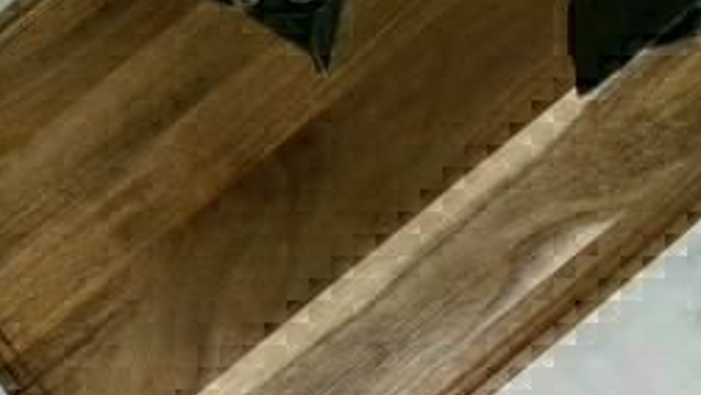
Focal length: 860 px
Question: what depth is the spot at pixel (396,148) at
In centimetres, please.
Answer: I'd say 43.7 cm.

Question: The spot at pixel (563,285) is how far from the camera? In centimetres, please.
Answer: Close to 43.0 cm.

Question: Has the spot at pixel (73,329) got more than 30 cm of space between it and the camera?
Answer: yep

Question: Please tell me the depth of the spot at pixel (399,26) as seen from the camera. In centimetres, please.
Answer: The camera is 44.9 cm from the spot at pixel (399,26).

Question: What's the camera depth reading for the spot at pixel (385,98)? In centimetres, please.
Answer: Roughly 44.2 cm.

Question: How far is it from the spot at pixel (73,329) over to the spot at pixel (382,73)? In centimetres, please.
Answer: Roughly 20.3 cm.

